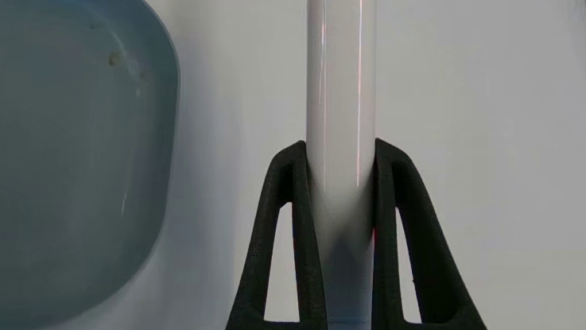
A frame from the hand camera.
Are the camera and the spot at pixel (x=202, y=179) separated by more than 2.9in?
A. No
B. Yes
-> B.
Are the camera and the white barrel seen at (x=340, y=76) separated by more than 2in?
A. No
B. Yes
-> B.
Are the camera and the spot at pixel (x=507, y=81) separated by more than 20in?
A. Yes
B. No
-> B.
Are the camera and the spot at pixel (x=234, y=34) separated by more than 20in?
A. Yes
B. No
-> B.
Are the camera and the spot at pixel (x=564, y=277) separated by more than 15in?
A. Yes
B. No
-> B.
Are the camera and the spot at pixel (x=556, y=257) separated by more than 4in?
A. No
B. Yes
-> B.
